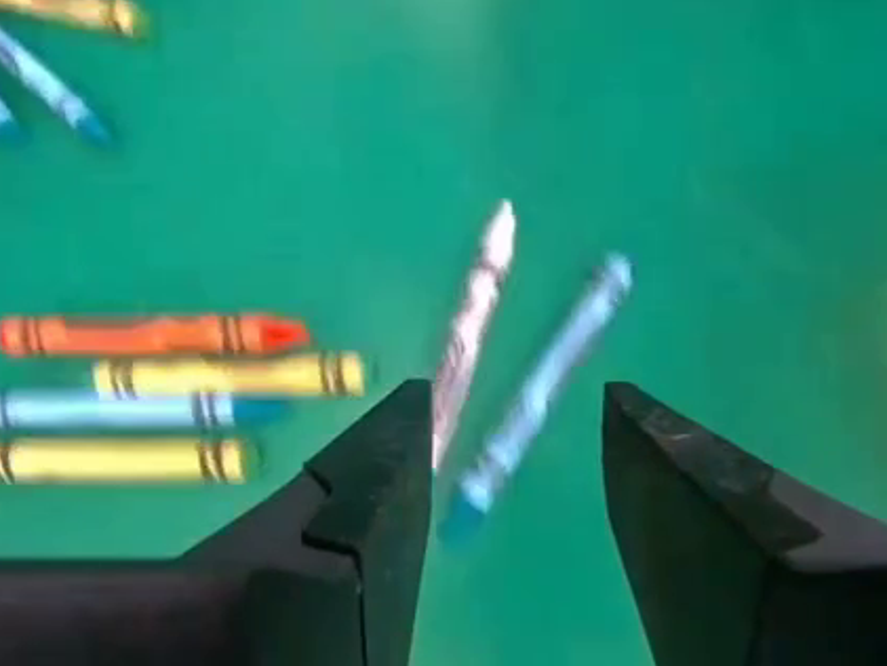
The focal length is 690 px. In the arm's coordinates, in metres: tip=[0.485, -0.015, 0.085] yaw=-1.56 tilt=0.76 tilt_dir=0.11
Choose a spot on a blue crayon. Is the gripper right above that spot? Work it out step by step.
Blue crayon: pixel (531, 386)
Going straight down, the gripper lands at: (537, 489)
Offset right in the image ≈ -0.001 m
Offset up in the image ≈ 0.026 m
Image right, in the arm's axes = (cos(yaw), sin(yaw)) = (cos(-1.56), sin(-1.56)) = (0.011, -1.000)
Image up, in the arm's axes = (-sin(yaw), cos(yaw)) = (1.000, 0.011)
Move = offset right × image right + offset up × image up = -0.001 × (0.011, -1.000) + 0.026 × (1.000, 0.011) = (0.026, 0.001) m
Target = tip + move = (0.485, -0.015) + (0.026, 0.001) = (0.511, -0.014) m
Length of the move = √(0.026² + 0.001²) = 0.026 m
Lined up (within 0.02 m)? 0.026 ≥ 0.02, so no
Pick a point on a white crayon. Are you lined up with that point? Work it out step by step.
White crayon: pixel (470, 334)
Going straight down, the gripper lands at: (537, 489)
Offset right in the image ≈ -0.018 m
Offset up in the image ≈ 0.040 m
Image right, in the arm's axes = (cos(yaw), sin(yaw)) = (cos(-1.56), sin(-1.56)) = (0.011, -1.000)
Image up, in the arm's axes = (-sin(yaw), cos(yaw)) = (1.000, 0.011)
Move = offset right × image right + offset up × image up = -0.018 × (0.011, -1.000) + 0.040 × (1.000, 0.011) = (0.040, 0.018) m
Target = tip + move = (0.485, -0.015) + (0.040, 0.018) = (0.525, 0.003) m
Length of the move = √(0.040² + 0.018²) = 0.044 m
Lined up (within 0.02 m)? 0.044 ≥ 0.02, so no
